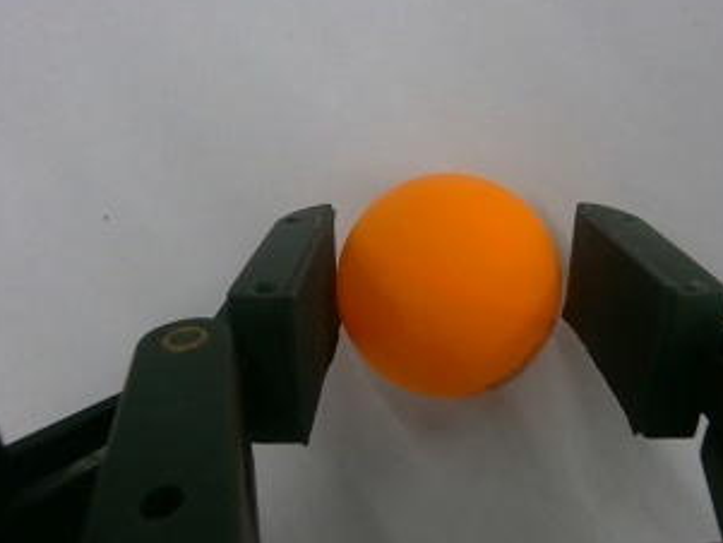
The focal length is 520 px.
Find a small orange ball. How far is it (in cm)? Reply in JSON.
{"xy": [450, 284], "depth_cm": 8.7}
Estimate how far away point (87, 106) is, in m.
0.12
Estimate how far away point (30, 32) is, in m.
0.12
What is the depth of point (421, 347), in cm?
8.8
